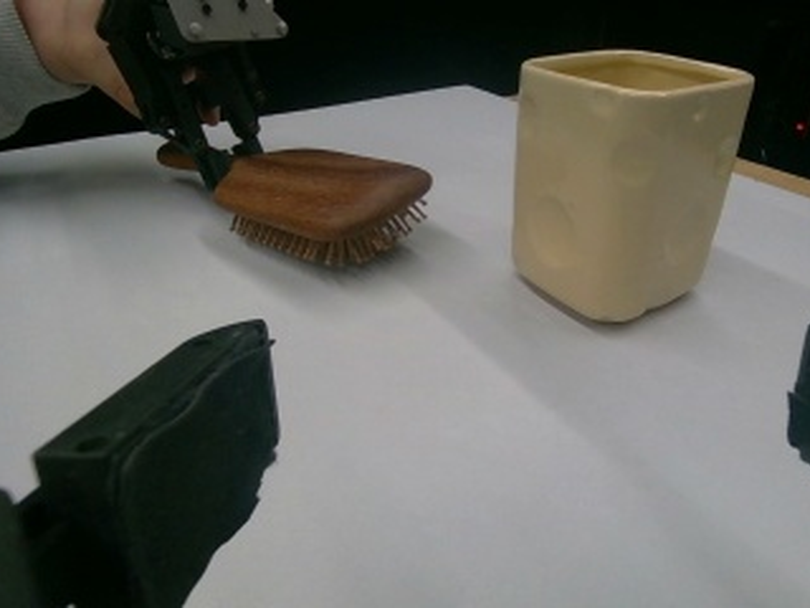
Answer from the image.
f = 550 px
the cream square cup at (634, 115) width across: 9.6 centimetres.
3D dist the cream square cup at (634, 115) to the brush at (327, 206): 16.2 centimetres.
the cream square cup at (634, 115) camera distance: 20.5 centimetres.
